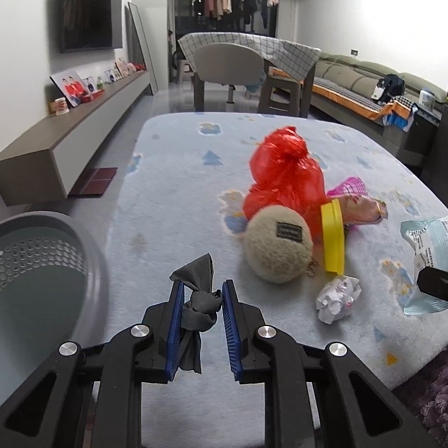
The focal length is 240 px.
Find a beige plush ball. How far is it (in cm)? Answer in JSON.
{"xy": [278, 251], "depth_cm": 19.3}
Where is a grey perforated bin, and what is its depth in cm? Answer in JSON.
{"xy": [11, 308], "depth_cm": 27.1}
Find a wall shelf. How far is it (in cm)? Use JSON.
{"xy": [50, 151], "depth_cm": 60.6}
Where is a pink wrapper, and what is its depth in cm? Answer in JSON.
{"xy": [362, 211], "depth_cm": 20.7}
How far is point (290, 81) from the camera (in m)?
1.431
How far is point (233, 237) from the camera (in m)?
0.260
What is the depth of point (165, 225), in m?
0.271
